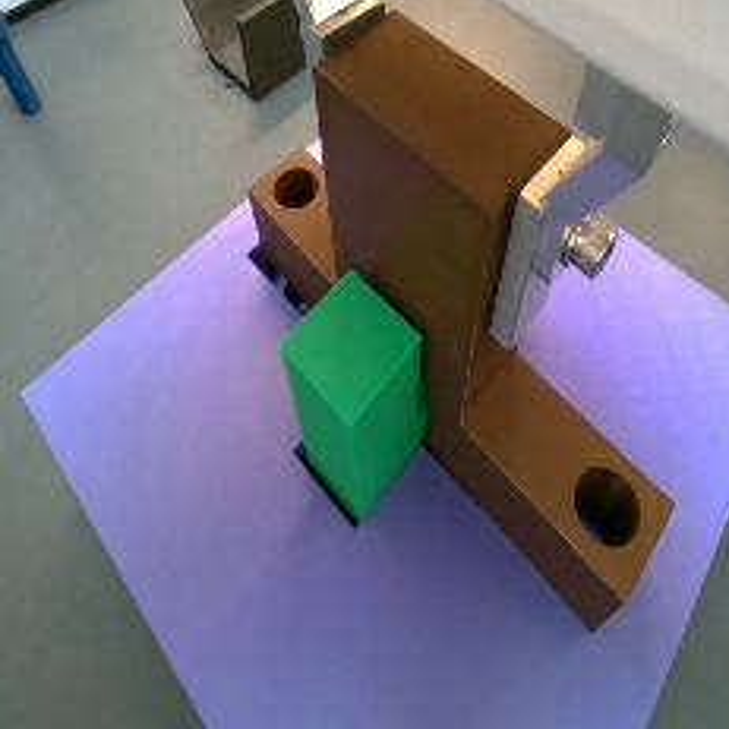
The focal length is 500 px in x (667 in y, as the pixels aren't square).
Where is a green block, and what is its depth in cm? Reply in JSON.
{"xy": [355, 380], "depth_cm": 13.8}
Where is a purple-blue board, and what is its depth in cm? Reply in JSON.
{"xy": [190, 459], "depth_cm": 18.7}
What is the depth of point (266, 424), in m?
0.19
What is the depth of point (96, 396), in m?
0.20
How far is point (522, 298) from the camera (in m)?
0.13
